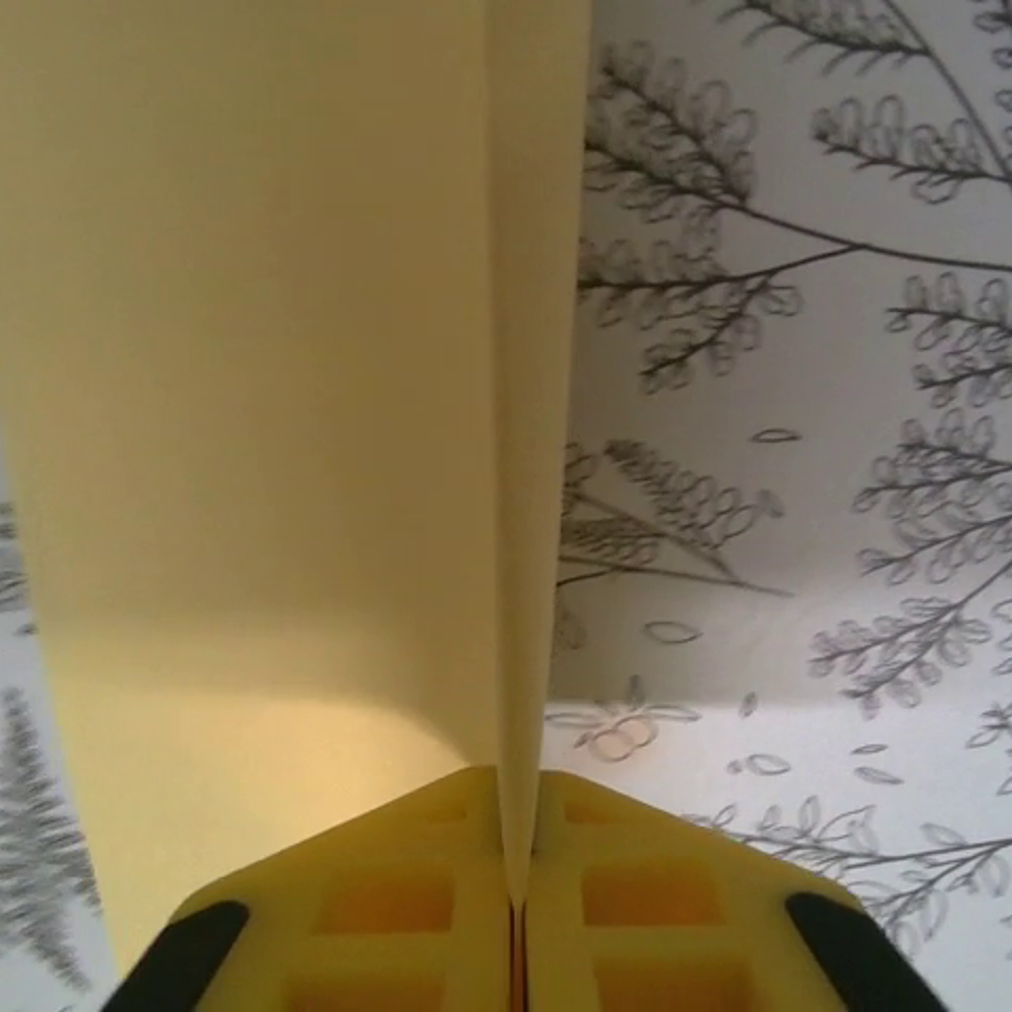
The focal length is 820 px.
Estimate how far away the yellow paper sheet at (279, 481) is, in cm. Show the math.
Real size ≈ 7.0 cm
Edges: (13, 481), (555, 481)
Size in pixels = 555 − 13 = 542 px
Depth = focal length × real size ÷ size in pixels = 820 × 7.0 ÷ 542 = 10.6 cm
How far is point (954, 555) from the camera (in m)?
0.094
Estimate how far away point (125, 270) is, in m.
0.093
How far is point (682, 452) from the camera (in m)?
0.093
